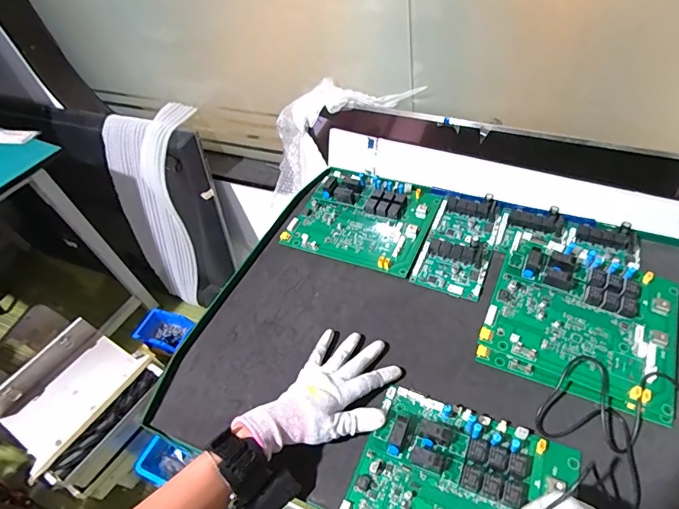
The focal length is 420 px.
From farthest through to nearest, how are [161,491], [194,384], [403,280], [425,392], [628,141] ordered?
[628,141], [403,280], [194,384], [425,392], [161,491]

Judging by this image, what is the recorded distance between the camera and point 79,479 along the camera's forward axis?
102.3cm

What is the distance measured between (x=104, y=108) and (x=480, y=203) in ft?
4.843

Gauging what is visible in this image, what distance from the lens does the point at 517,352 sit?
17.34 inches

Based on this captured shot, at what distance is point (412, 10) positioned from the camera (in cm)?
81.6

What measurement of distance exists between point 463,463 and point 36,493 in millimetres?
1431

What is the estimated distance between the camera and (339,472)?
0.417 metres

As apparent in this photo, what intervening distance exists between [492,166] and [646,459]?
672mm

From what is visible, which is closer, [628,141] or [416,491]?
[416,491]

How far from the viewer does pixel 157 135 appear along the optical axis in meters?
1.303

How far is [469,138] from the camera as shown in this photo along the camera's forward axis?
90.4 centimetres

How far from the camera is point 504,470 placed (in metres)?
0.383

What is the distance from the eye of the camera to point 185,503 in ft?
1.116

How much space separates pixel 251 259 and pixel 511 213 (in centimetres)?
38.8

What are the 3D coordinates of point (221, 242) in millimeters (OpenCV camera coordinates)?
(-408, -43, 1513)

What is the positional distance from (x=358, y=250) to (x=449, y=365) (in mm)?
211

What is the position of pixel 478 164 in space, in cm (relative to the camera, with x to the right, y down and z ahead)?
(31.9, -20.6, 92.0)

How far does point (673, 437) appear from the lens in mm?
386

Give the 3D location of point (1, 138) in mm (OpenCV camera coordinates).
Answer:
(-987, -343, 1336)

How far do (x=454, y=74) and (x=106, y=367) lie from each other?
1123mm

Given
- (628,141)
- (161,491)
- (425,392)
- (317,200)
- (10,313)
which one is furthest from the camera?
(10,313)

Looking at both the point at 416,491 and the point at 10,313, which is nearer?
the point at 416,491
